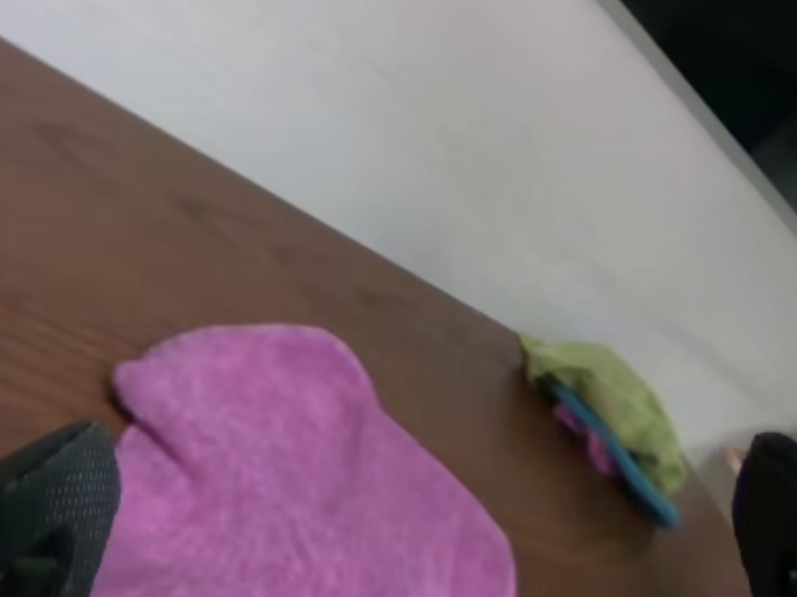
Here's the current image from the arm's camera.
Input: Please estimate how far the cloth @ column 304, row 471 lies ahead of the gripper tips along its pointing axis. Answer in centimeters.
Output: 22.5 cm
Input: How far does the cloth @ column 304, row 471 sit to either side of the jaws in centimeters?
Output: Left: 7.0 cm
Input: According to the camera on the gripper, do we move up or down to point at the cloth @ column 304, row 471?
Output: Down
